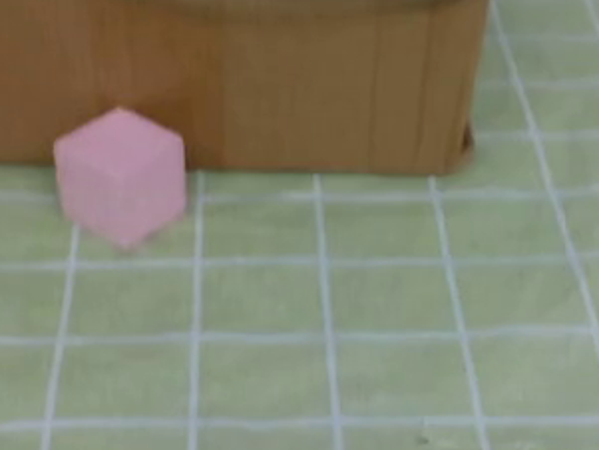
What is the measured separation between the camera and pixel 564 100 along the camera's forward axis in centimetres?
58.6

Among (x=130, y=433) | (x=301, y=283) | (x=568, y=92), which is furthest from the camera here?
(x=568, y=92)

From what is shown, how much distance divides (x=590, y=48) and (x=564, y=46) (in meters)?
0.013

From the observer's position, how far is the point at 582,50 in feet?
2.038

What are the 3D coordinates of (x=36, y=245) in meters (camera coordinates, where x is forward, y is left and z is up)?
(0.484, 0.106, -0.008)

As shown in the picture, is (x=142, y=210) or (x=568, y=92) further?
(x=568, y=92)

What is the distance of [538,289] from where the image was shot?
48.1 cm

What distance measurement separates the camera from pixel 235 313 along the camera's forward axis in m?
0.461

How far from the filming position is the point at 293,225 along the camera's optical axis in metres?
0.504

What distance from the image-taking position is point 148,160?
477 millimetres

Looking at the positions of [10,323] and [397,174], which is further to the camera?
[397,174]

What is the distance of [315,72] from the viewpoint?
0.494m

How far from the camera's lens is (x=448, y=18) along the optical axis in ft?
1.589

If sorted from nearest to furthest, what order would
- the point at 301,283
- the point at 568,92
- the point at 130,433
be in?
the point at 130,433, the point at 301,283, the point at 568,92

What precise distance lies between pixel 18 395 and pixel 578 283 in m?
0.223

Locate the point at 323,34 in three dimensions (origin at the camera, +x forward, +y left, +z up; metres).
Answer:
(0.482, -0.009, 0.075)

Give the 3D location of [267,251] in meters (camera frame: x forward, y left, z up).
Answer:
(0.490, 0.013, -0.011)

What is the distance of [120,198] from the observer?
47.1cm

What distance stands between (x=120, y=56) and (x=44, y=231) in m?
0.077

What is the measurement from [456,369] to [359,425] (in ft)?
0.155

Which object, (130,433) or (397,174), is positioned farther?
(397,174)

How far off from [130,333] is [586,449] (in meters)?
0.170

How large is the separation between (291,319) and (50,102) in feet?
0.450
